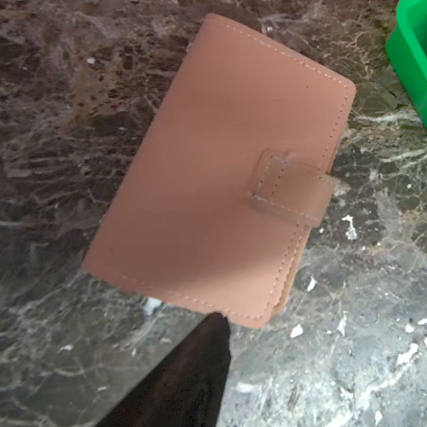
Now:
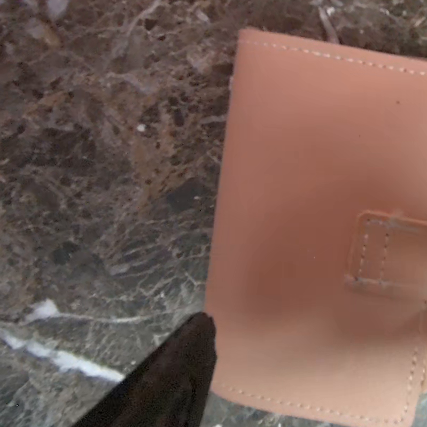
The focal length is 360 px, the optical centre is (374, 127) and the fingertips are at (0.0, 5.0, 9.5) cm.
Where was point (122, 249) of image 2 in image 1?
[30, 156]
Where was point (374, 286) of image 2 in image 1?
[265, 203]
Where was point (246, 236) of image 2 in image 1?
[175, 148]
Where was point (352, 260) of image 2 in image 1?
[253, 181]
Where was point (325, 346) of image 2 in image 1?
[212, 246]
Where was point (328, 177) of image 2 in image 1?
[249, 121]
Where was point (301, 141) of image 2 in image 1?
[236, 93]
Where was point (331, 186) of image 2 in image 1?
[249, 128]
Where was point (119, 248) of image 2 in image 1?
[27, 154]
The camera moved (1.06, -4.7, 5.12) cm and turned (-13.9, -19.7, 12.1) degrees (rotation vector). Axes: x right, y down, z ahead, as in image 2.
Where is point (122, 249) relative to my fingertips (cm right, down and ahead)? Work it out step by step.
Match in image 1: (30, 156)
Lens distortion: small
Without the rotation = (30, 156) rotated by (13.9, 19.7, -12.1) degrees = (217, 116)
Shift in y = 116 − 249 = -133 px
Pixels from centre = 116 − 127 = -11 px
Depth = (focal length × move down − pixels from centre × move ahead) / shift = (360 × (-4.7) − (-11) × 5.12) / (-133) = (-1692 − (-56.32)) / (-133) = -1635.68 / (-133) = 12.3 cm
Right of the camera ≈ -8.6 cm
Down from the camera ≈ 3.9 cm
Offset = (right, down, depth) − fingertips = (-8.6, 3.9, 12.3) − (0.0, 5.0, 9.5) = (-8.6, -1.1, 2.8) cm
Between the fingers? no
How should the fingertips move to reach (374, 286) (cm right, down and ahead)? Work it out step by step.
Match in image 1: (265, 203)
Lens distortion: small
Without the rotation = (265, 203) rotated by (13.9, 19.7, -12.1) degrees = (401, 120)
Shift in y = 120 − 286 = -166 px
Pixels from centre = 120 − 127 = -7 px
Depth = (focal length × move down − pixels from centre × move ahead) / shift = (360 × (-4.7) − (-7) × 5.12) / (-166) = (-1692 − (-35.84)) / (-166) = -1656.16 / (-166) = 10.0 cm
Right of the camera ≈ 0.0 cm
Down from the camera ≈ 4.1 cm
Offset = (right, down, depth) − fingertips = (0.0, 4.1, 10.0) − (0.0, 5.0, 9.5) = (0.0, -0.9, 0.5) cm
Between the fingers? maybe
